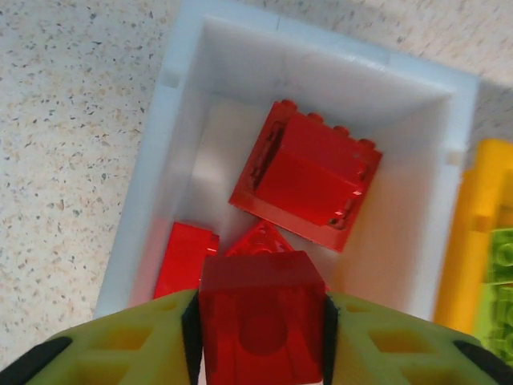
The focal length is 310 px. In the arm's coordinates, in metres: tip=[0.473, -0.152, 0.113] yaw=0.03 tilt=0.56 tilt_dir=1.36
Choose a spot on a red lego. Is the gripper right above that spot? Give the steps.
Red lego: at (262, 300)
Spot straight below the gripper: (260, 306)
Offset right in the image ~ -0.002 m
Offset up in the image ~ 0.007 m
Image right, in the arm's axes = (cos(yaw), sin(yaw)) = (cos(0.03), sin(0.03)) = (1.000, 0.030)
Image up, in the arm's axes = (-sin(yaw), cos(yaw)) = (-0.030, 1.000)
Move = offset right * image right + offset up * image up = -0.002 * (1.000, 0.030) + 0.007 * (-0.030, 1.000) = (-0.002, 0.007) m
Goal = tip + move = (0.473, -0.152) + (-0.002, 0.007) = (0.471, -0.145) m
Distance to move = sqrt((-0.002)**2 + 0.007**2) = 0.007 m
Lined up (within 0.02 m)? 0.007 < 0.02, so yes
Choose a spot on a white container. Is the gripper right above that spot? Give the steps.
White container: at (237, 58)
Spot straight below the gripper: (260, 306)
Offset right in the image ~ -0.005 m
Offset up in the image ~ 0.096 m
Image right, in the arm's axes = (cos(yaw), sin(yaw)) = (cos(0.03), sin(0.03)) = (1.000, 0.030)
Image up, in the arm's axes = (-sin(yaw), cos(yaw)) = (-0.030, 1.000)
Move = offset right * image right + offset up * image up = -0.005 * (1.000, 0.030) + 0.096 * (-0.030, 1.000) = (-0.008, 0.096) m
Goal = tip + move = (0.473, -0.152) + (-0.008, 0.096) = (0.465, -0.056) m
Distance to move = sqrt((-0.008)**2 + 0.096**2) = 0.096 m
Lined up (within 0.02 m)? 0.096 >= 0.02, so no
